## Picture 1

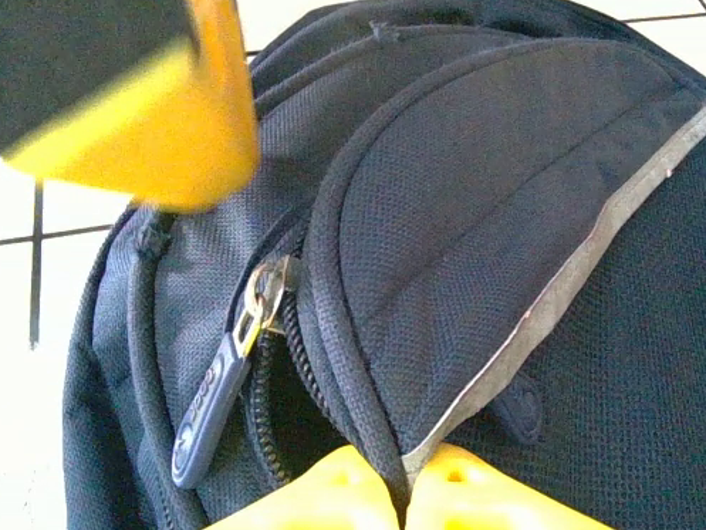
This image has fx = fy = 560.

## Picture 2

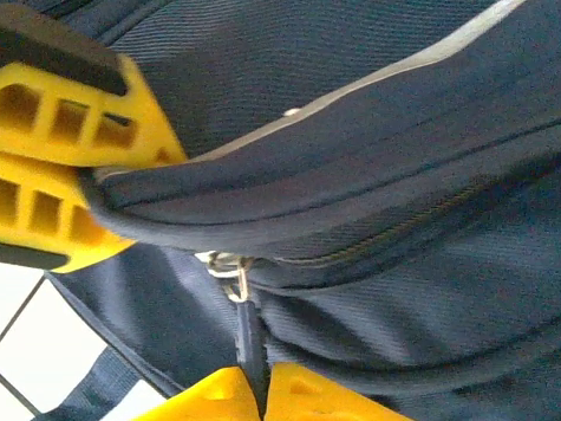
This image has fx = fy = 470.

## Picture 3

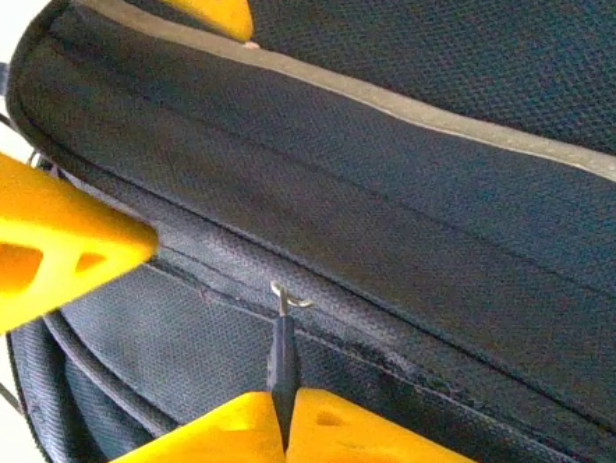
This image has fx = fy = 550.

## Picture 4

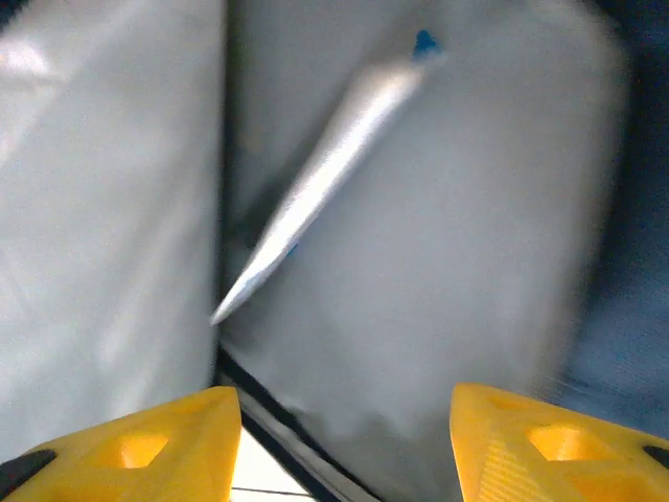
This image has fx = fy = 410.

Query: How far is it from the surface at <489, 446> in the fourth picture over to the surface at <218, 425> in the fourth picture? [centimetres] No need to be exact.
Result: 5
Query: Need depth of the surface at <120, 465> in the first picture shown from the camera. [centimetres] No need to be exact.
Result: 13
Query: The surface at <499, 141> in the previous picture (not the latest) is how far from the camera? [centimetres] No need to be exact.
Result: 14
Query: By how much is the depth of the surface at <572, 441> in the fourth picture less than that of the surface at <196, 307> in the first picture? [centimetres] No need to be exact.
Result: 5
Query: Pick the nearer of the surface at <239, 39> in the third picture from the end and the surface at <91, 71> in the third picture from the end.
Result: surface at <91, 71> in the third picture from the end
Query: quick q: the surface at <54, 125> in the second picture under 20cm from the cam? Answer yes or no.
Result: yes
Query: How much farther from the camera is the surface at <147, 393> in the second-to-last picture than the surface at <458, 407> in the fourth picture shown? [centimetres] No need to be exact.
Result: 5
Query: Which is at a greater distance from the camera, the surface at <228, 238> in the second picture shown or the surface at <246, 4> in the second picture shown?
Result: surface at <246, 4> in the second picture shown
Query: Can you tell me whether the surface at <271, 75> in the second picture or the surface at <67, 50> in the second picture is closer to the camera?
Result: surface at <67, 50> in the second picture
